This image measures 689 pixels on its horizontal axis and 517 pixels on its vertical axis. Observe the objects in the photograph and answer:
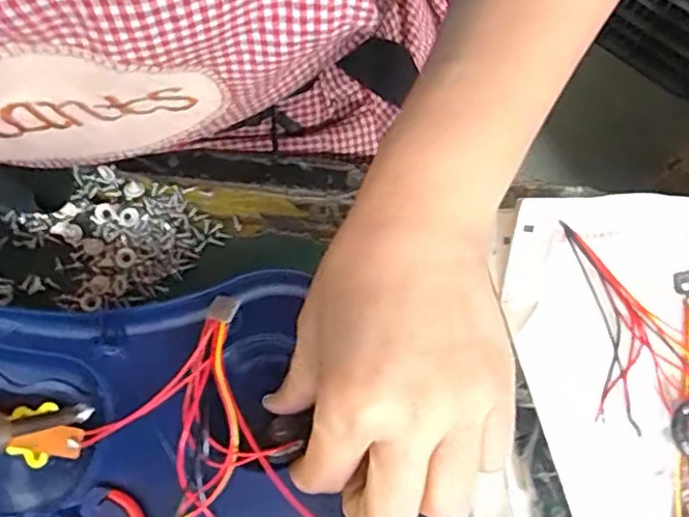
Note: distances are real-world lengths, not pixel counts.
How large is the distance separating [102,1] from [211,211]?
0.543ft

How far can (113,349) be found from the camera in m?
0.282

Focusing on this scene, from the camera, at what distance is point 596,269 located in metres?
0.303

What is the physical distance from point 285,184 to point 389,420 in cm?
16.2

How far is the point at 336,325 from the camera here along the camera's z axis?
0.726 ft

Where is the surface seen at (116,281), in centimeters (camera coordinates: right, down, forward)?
(-11.6, 1.1, 31.8)

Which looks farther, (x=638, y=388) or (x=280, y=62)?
(x=638, y=388)

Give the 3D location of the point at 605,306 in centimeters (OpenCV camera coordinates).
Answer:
(12.6, 2.3, 30.1)

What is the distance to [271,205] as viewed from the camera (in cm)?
33.2

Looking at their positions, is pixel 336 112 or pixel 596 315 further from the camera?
pixel 336 112

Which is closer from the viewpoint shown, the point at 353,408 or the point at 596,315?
the point at 353,408

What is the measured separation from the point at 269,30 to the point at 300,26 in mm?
10

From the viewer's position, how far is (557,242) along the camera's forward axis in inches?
12.03

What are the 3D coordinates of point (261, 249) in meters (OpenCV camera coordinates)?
(-0.044, -0.005, 0.329)

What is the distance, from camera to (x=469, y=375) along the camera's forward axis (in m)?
0.216

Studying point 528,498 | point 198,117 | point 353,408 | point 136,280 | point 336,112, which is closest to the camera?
point 353,408

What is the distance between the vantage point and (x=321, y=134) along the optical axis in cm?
34.3

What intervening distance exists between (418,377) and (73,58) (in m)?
0.152

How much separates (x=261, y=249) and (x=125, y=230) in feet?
0.230

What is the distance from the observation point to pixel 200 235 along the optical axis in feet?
1.071

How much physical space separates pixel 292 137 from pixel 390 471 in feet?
0.638

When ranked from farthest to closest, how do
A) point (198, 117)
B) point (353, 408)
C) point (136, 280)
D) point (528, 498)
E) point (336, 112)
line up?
point (336, 112) → point (136, 280) → point (528, 498) → point (198, 117) → point (353, 408)

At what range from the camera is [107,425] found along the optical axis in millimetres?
279
